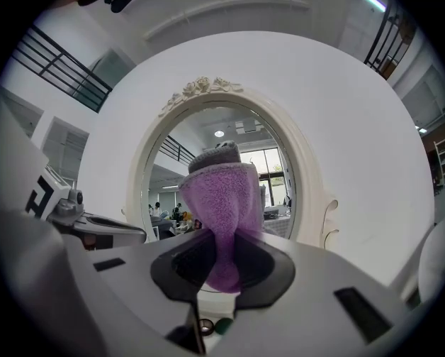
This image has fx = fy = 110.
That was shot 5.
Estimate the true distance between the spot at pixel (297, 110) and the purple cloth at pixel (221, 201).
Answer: about 285 millimetres
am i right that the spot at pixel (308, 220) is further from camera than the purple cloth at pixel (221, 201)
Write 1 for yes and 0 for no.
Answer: 1
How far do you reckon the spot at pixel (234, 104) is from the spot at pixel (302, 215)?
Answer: about 349 millimetres
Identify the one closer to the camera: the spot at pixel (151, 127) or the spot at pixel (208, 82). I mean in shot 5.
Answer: the spot at pixel (208, 82)
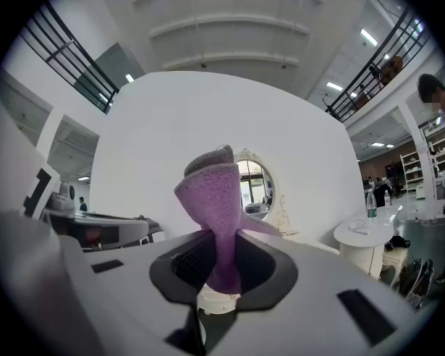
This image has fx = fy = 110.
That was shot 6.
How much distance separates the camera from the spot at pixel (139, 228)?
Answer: about 135 millimetres
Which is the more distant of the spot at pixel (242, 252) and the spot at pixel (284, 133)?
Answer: the spot at pixel (284, 133)
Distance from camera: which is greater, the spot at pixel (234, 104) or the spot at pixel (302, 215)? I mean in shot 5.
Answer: the spot at pixel (234, 104)
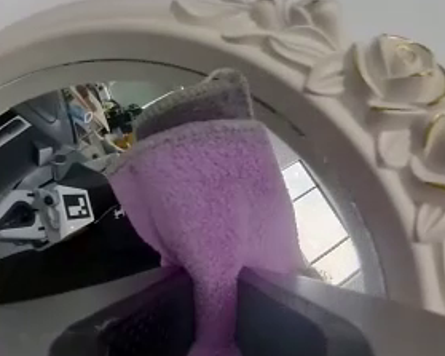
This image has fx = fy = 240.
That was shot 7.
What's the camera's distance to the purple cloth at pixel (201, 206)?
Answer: about 99 millimetres
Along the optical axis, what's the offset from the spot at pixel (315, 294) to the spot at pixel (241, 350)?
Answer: about 27 millimetres
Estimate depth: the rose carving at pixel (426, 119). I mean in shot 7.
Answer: about 93 millimetres
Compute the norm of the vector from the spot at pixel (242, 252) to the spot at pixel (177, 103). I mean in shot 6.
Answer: about 1473 millimetres
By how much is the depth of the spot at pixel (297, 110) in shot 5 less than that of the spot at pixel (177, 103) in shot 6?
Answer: 880 millimetres
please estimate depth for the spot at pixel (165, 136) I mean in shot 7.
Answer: about 98 millimetres
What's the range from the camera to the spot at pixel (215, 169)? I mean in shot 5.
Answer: about 99 millimetres
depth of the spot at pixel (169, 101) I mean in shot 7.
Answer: about 104 millimetres
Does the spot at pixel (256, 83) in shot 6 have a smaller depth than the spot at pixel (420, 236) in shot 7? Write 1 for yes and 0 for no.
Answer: 0
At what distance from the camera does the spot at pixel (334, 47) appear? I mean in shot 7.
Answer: about 112 millimetres
